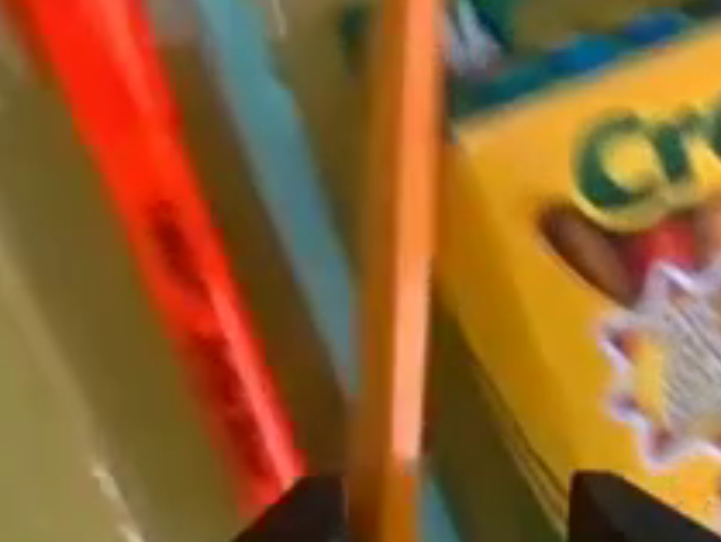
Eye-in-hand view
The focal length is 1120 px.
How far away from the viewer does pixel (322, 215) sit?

5.5 in

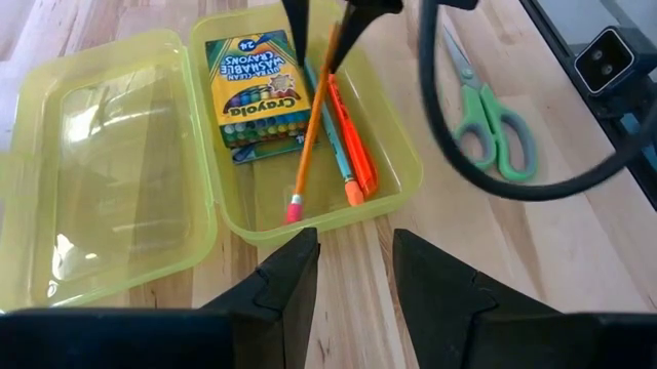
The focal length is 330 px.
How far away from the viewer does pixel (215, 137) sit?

10.7 in

